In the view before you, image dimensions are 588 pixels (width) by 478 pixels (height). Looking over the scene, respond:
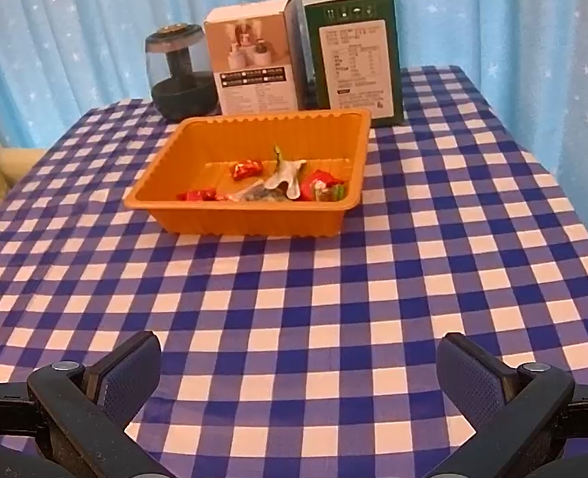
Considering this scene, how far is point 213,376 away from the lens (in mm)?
440

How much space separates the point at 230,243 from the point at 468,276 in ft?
0.88

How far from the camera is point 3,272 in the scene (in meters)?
0.61

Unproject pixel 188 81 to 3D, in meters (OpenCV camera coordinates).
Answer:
(-0.190, -0.279, 0.867)

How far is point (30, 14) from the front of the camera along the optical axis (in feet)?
4.02

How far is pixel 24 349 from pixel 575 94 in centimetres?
105.8

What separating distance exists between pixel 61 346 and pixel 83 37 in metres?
0.99

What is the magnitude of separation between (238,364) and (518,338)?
0.25m

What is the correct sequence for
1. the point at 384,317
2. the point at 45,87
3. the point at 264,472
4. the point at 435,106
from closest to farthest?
the point at 264,472
the point at 384,317
the point at 435,106
the point at 45,87

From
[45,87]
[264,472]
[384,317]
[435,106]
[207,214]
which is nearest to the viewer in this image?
[264,472]

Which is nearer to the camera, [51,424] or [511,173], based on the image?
[51,424]

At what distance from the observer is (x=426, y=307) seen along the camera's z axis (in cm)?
46.5

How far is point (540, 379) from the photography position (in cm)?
8.4

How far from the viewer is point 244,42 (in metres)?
0.77

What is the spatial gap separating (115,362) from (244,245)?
480 millimetres

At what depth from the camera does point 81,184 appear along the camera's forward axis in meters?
0.76

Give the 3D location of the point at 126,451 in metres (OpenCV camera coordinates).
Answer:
(-0.024, 0.030, 0.066)

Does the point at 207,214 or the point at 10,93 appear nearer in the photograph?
the point at 207,214

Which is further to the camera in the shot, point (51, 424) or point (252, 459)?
point (252, 459)

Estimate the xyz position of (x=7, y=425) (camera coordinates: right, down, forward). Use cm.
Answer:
(-5.4, 3.6, 8.1)

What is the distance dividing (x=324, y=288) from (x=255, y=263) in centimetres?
8.9

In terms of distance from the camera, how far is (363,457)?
354 millimetres

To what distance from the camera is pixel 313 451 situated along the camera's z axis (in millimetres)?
365
